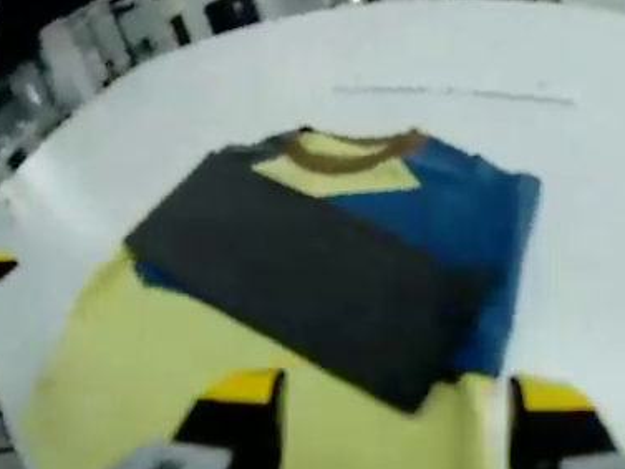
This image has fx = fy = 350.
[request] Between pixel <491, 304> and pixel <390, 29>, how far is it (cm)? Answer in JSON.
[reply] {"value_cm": 62.9}
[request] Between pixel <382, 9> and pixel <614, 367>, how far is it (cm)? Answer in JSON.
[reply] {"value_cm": 92.7}
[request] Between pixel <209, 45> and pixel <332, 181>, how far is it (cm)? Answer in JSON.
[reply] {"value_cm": 108.7}
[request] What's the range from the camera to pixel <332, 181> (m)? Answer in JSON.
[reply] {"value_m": 0.284}
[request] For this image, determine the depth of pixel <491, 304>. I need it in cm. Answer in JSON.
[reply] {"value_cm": 15.5}
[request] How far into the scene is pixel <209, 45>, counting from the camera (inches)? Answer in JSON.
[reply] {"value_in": 42.5}
